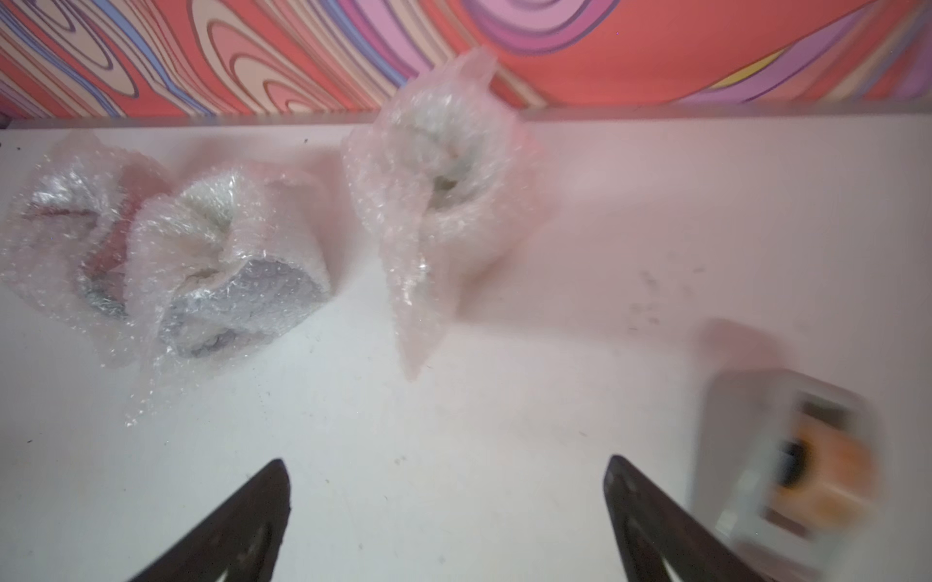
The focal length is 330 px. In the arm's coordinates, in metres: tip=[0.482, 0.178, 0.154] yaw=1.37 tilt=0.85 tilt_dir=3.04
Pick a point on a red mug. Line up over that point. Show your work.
Red mug: pixel (104, 259)
Where the gripper would land: (478, 449)
Offset right in the picture ≈ -0.235 m
Offset up in the picture ≈ 0.105 m
Picture right, in the arm's axes = (cos(yaw), sin(yaw)) = (cos(1.37), sin(1.37)) = (0.199, 0.980)
Picture up, in the arm's axes = (-sin(yaw), cos(yaw)) = (-0.980, 0.199)
Move = offset right × picture right + offset up × picture up = -0.235 × (0.199, 0.980) + 0.105 × (-0.980, 0.199) = (-0.150, -0.209) m
New position = tip + move = (0.482, 0.178) + (-0.150, -0.209) = (0.332, -0.031) m
Distance to move = √((-0.150)² + (-0.209)²) = 0.257 m
Lined up before the move (within 0.02 m)? 0.257 ≥ 0.02, so no
